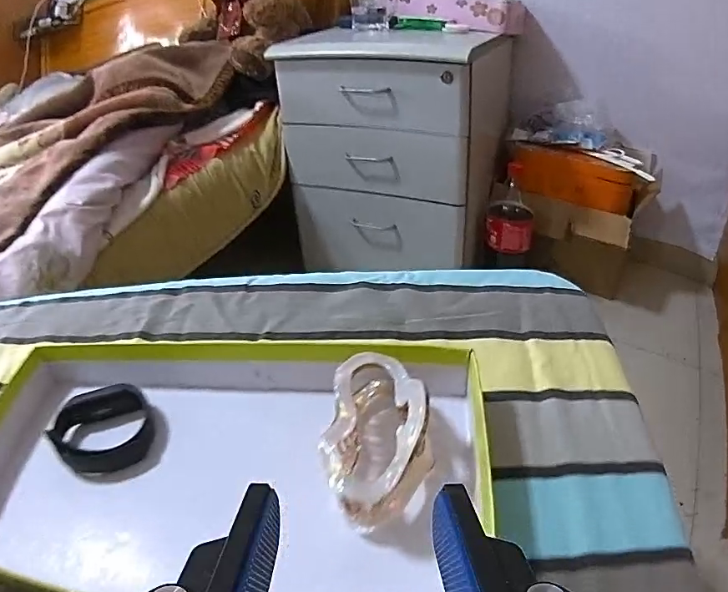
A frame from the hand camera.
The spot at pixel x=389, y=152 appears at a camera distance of 96 cm.
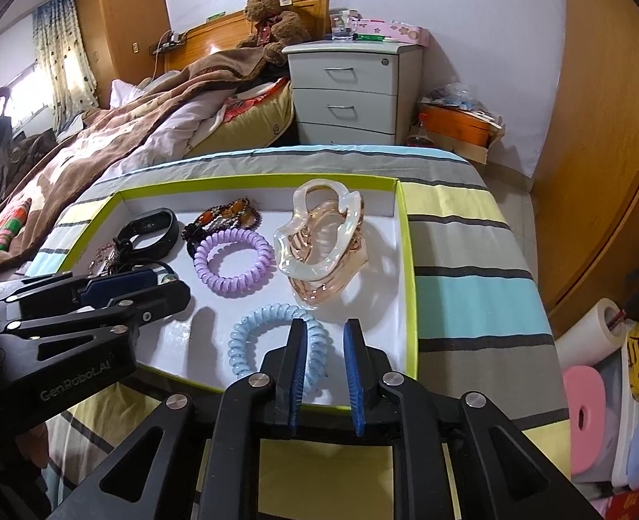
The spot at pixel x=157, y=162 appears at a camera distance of 54 cm.
